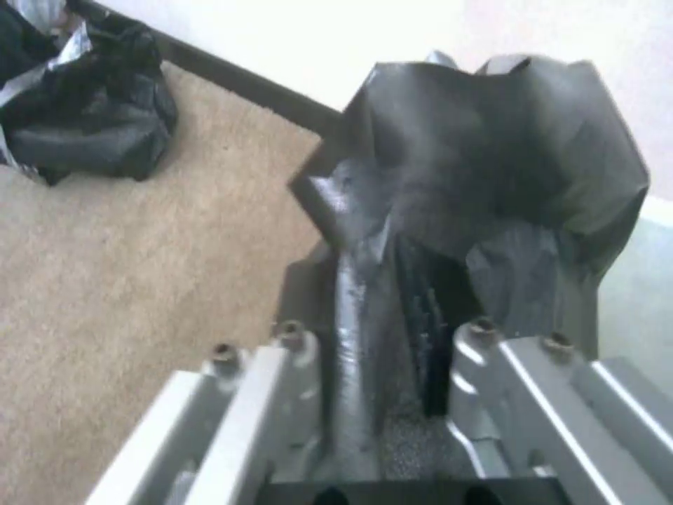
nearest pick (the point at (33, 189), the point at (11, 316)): point at (11, 316)
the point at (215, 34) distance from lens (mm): 639
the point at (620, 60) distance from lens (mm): 335
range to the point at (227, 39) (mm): 630
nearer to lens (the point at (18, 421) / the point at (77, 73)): point at (18, 421)
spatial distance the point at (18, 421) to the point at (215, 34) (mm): 548
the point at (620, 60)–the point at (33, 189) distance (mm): 887
